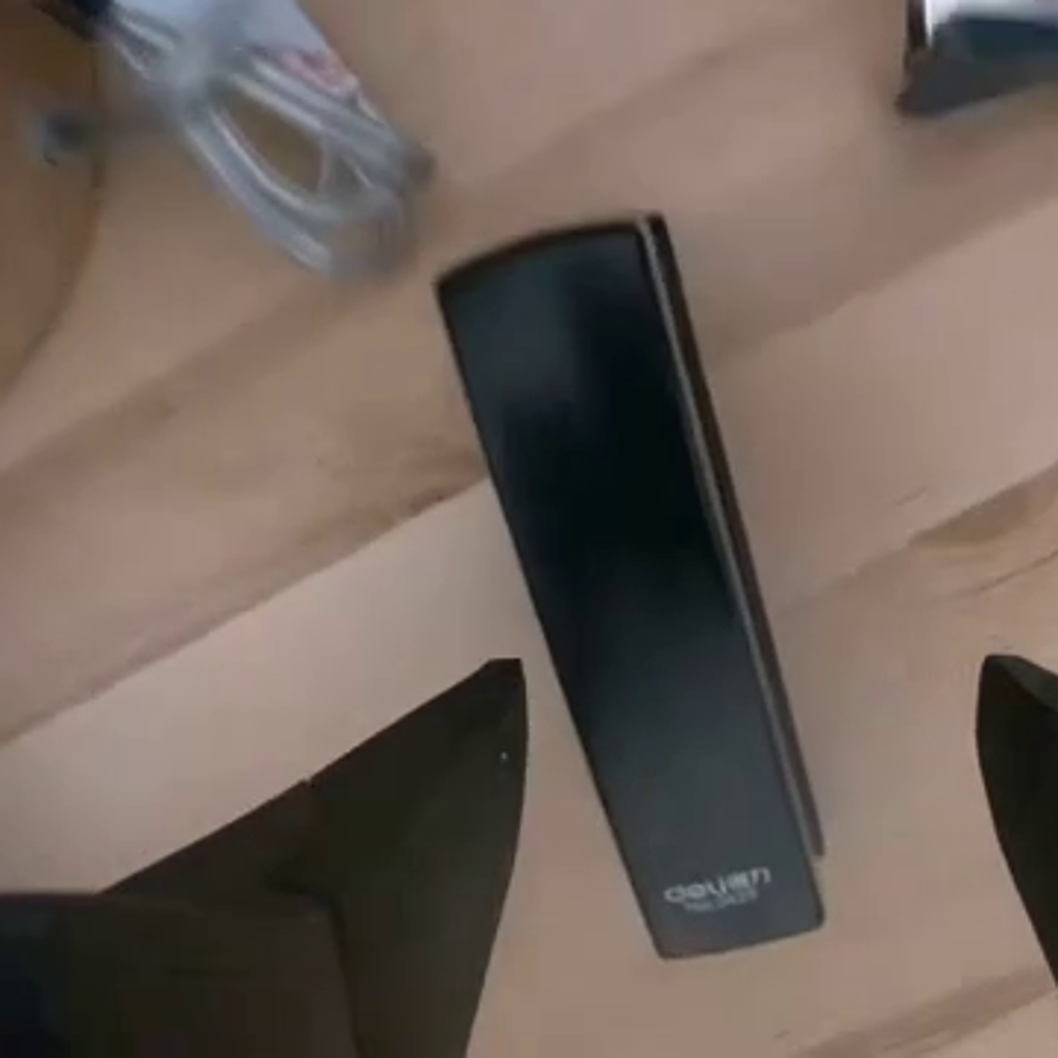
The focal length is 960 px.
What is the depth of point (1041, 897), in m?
0.091
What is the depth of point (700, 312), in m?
0.169
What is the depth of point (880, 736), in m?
0.179
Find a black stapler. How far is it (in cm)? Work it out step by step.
Location: (630, 574)
Edges: (539, 618), (749, 563)
Size in the image = √((749 - 539)² + (618 - 563)²) = 217 px
Real size ≈ 2.9 cm
Depth = focal length · real size / size in the image = 960 · 2.9 / 217 = 12.8 cm
